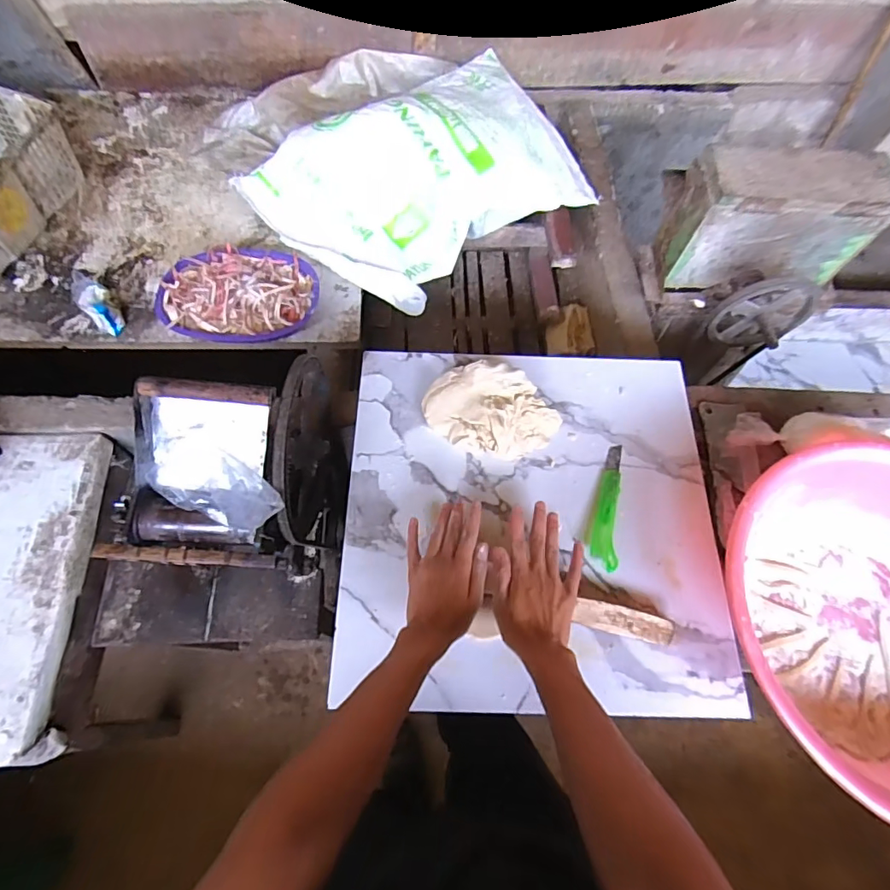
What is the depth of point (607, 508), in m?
0.691
